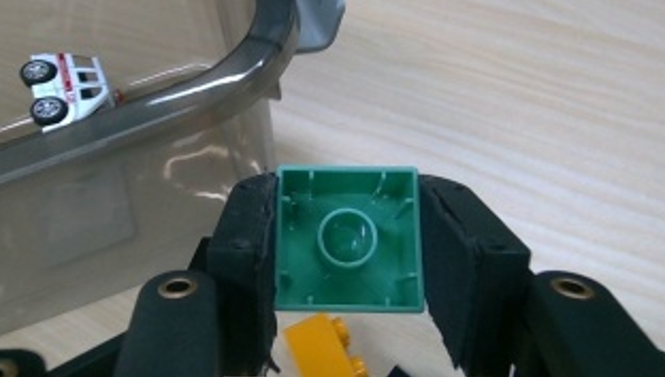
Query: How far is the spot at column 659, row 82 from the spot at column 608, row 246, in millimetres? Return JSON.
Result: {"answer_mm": 110}
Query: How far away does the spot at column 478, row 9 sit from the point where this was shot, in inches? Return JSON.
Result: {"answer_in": 11.7}
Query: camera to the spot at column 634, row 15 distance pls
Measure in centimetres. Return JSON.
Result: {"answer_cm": 28.9}
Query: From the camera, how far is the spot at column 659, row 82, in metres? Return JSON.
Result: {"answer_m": 0.265}
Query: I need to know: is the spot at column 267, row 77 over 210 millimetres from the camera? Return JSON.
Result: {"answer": false}
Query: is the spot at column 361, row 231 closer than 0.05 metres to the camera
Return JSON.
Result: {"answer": false}
